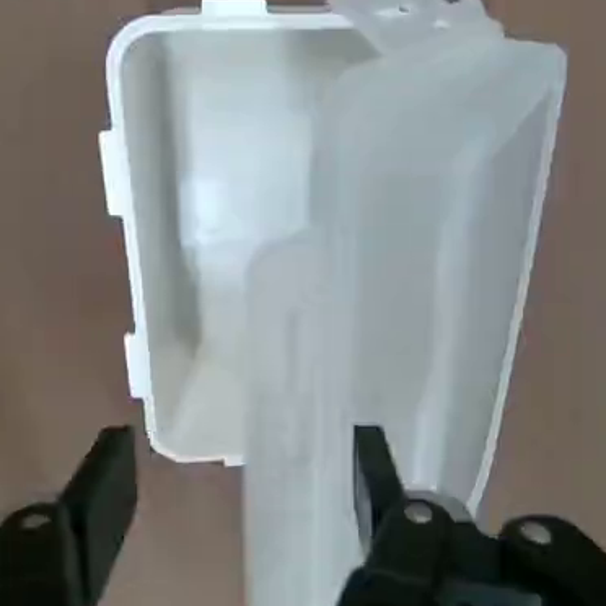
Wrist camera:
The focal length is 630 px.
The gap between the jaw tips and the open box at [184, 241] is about 0.222 meters.
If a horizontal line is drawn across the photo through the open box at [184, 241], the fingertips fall below it.
